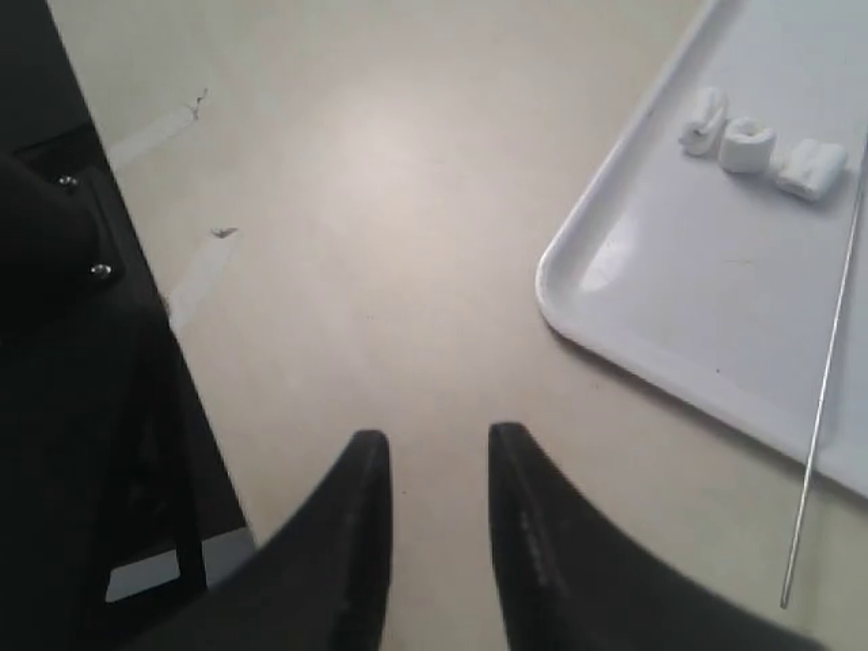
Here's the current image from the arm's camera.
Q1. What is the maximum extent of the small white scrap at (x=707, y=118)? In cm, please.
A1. 3.6

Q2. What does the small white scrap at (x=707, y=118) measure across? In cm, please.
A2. 1.7

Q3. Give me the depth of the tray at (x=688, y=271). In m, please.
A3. 0.315

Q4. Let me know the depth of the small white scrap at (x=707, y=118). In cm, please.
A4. 32.7

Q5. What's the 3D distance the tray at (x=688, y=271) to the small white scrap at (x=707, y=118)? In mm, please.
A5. 77

